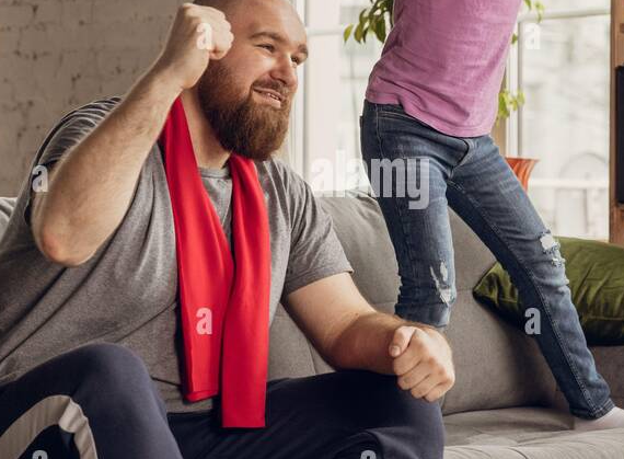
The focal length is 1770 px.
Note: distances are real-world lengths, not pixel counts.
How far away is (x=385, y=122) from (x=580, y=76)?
5.75 ft

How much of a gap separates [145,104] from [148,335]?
329 millimetres

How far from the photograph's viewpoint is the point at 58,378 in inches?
84.1

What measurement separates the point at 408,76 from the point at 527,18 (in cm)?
173

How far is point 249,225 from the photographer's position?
2.50m

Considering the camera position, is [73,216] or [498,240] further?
[498,240]

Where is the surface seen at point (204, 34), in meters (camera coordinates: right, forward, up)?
(-0.14, 2.34, 0.26)

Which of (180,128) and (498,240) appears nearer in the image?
(180,128)

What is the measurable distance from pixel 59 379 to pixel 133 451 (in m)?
0.15

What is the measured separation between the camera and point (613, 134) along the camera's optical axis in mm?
4081

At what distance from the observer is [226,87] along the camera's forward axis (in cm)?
251

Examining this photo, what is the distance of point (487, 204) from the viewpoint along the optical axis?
10.8 ft

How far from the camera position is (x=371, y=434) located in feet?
7.58

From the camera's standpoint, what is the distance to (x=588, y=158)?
4868 mm

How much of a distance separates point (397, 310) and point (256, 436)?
89 centimetres

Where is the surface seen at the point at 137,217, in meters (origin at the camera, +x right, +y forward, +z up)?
(-0.23, 2.39, 0.02)

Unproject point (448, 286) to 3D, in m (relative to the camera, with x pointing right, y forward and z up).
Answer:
(0.25, 3.22, -0.10)

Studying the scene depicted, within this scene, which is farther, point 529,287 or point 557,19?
point 557,19

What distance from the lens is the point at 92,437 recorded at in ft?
6.80

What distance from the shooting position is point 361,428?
2372mm

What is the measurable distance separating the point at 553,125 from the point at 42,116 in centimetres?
185

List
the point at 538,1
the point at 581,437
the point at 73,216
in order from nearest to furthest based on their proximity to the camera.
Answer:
the point at 73,216, the point at 581,437, the point at 538,1

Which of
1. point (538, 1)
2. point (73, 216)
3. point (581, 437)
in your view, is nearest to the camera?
point (73, 216)
